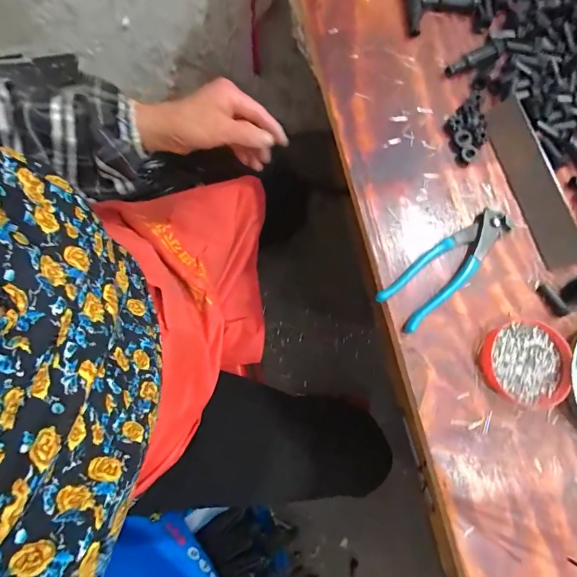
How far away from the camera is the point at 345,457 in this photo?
565 millimetres

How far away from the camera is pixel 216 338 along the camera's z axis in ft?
1.621

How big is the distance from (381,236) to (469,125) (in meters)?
0.162

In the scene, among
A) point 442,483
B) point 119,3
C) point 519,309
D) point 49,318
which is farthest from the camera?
point 119,3

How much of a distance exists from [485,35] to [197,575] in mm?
1014

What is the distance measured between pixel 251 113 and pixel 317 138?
0.850m

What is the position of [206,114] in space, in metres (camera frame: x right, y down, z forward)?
(-0.083, -0.177, 0.382)

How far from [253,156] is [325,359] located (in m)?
0.815

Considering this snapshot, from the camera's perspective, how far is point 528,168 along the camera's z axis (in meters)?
0.408

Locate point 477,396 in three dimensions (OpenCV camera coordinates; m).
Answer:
(0.180, 0.103, 0.358)

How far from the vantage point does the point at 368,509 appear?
1068mm

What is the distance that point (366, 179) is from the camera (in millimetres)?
406

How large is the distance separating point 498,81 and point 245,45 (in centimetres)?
64.2

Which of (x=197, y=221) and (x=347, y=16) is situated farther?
(x=197, y=221)

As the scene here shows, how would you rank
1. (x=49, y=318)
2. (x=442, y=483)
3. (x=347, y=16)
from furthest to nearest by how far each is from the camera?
1. (x=347, y=16)
2. (x=442, y=483)
3. (x=49, y=318)

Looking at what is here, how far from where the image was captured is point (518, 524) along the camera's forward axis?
1.112 feet

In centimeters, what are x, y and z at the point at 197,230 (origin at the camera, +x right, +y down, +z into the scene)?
(-13.6, -8.7, 56.3)

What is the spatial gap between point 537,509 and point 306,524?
34.68 inches

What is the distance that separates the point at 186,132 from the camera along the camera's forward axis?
0.388m

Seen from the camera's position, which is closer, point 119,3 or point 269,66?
point 119,3

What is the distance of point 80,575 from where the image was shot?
17.9cm

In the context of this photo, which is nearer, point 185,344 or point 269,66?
point 185,344

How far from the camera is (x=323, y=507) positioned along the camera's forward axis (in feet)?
3.594
